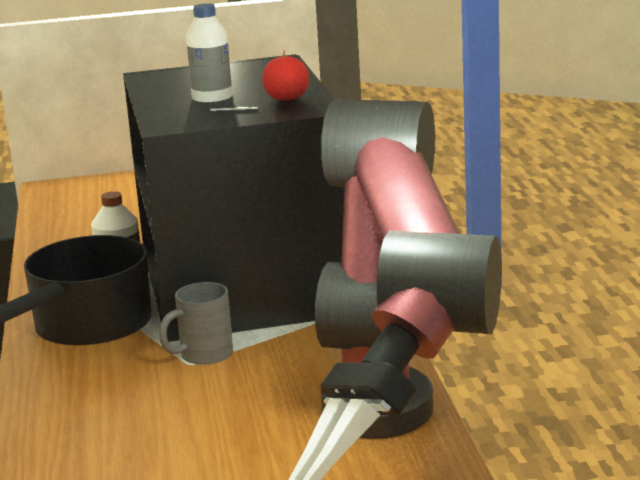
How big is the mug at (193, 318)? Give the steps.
Physical span: about 10.7 cm
Edge pixels: (190, 284), (198, 363)
Apparent span = sqrt((198 - 190)^2 + (363 - 284)^2) = 79 px
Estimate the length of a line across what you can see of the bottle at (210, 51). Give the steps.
Physical span: about 5.5 cm
Edge pixels: (188, 54), (228, 50)
Apparent span = sqrt((228 - 188)^2 + (54 - 50)^2) = 40 px
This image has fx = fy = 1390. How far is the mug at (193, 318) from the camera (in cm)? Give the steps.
Distance from the camera = focal length * physical span / apparent span = 1390 * 10.7 / 79 = 188.3 cm
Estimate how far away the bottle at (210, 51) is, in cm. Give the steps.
Distance from the camera = focal length * physical span / apparent span = 1390 * 5.5 / 40 = 191.1 cm
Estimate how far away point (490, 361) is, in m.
3.253
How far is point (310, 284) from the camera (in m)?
1.904
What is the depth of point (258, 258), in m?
1.875
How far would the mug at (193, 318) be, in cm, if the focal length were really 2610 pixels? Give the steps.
Distance from the camera = focal length * physical span / apparent span = 2610 * 10.7 / 79 = 353.5 cm
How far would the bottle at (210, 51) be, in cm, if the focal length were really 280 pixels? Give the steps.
Distance from the camera = focal length * physical span / apparent span = 280 * 5.5 / 40 = 38.5 cm
